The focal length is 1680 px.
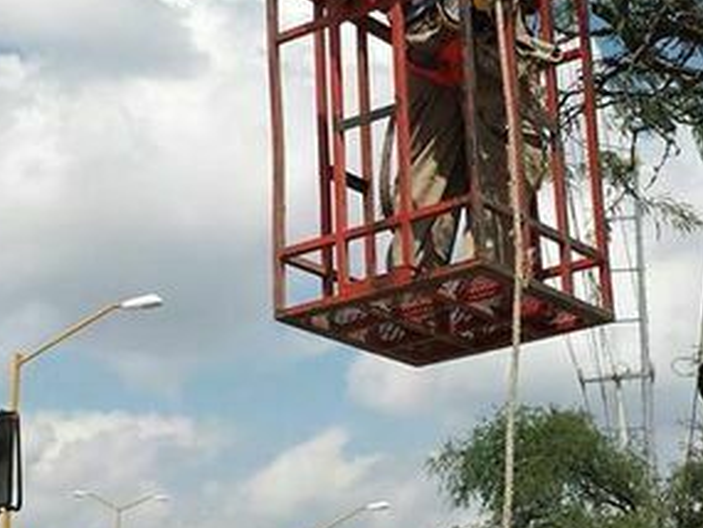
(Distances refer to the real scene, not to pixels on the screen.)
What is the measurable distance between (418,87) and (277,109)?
587 millimetres

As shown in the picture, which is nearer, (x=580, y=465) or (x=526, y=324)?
(x=526, y=324)

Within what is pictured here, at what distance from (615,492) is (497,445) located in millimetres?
2321

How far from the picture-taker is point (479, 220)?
6097 mm

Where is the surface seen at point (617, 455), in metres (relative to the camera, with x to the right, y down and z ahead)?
(4.93, 3.55, 30.91)

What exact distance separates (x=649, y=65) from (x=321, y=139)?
497 cm

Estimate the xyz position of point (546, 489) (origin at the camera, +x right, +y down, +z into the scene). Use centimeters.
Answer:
(352, 408, 3024)

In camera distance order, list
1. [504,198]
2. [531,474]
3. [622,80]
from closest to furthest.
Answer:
[504,198] < [622,80] < [531,474]

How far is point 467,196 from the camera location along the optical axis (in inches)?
255

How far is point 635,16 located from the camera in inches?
433

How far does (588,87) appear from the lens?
7.13 m

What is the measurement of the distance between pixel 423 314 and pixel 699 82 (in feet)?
18.9

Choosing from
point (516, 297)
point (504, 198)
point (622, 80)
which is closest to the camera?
point (516, 297)

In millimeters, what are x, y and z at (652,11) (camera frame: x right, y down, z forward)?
(1984, -1670, 10934)

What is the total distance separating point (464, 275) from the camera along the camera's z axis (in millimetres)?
6017

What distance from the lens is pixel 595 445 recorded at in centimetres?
3106

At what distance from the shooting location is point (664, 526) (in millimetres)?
28001

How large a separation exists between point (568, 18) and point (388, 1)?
1429 millimetres

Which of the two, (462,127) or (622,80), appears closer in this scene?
(462,127)

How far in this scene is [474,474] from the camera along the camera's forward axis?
31.9 m

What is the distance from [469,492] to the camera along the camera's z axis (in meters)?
32.0

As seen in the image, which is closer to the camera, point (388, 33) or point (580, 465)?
point (388, 33)

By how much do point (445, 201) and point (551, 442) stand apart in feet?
81.7
